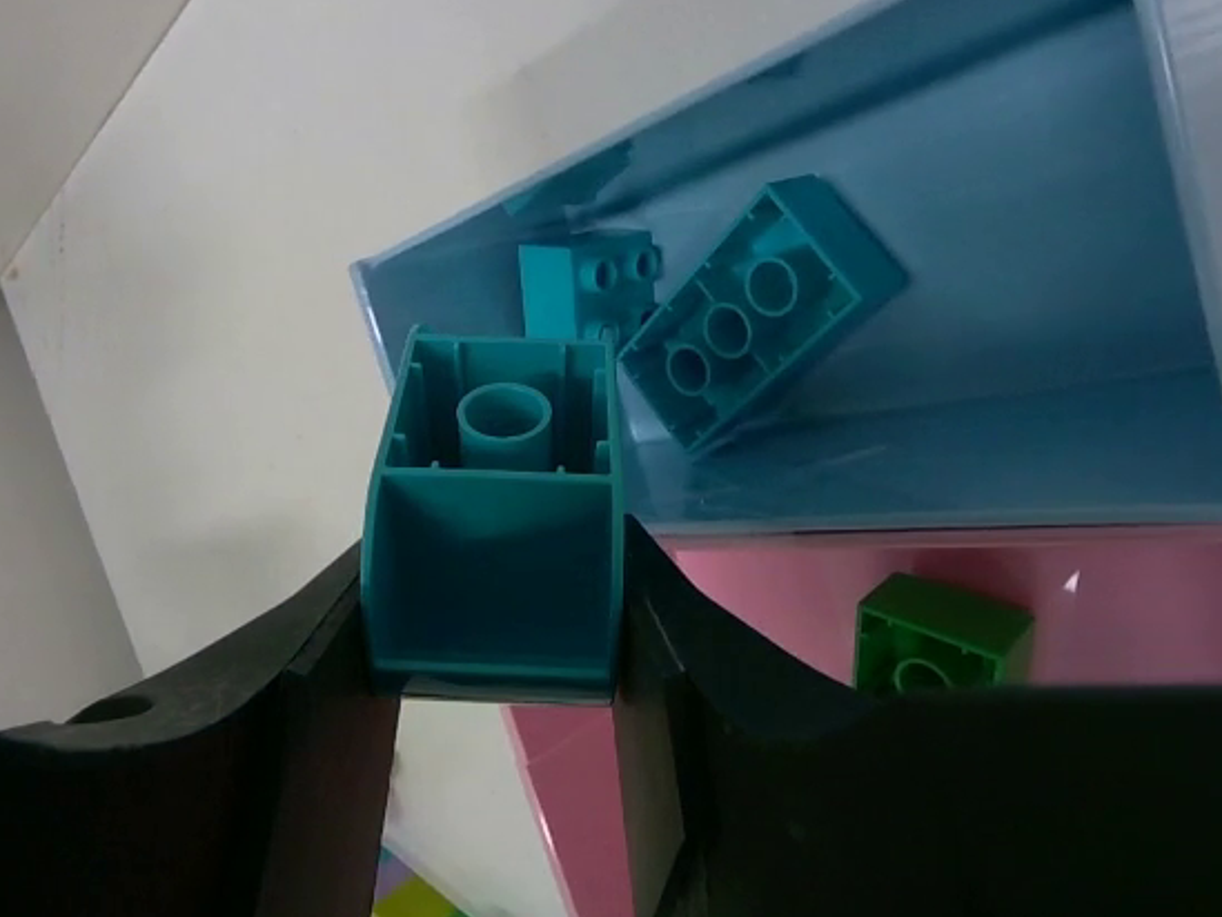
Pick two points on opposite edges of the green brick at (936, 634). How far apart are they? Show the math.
Actual span ≈ 3.5 cm
Opposite edges: (858, 634), (1031, 634)
Span in pixels = 1031 - 858 = 173 px
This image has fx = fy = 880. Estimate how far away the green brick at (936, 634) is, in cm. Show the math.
Distance = focal length · actual span / span in pixels = 880 · 3.5 / 173 = 17.8 cm
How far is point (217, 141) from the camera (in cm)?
40.1
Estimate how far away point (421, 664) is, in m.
0.114
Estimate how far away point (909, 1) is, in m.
0.114
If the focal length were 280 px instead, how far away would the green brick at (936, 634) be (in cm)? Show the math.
Distance = focal length · actual span / span in pixels = 280 · 3.5 / 173 = 5.7 cm
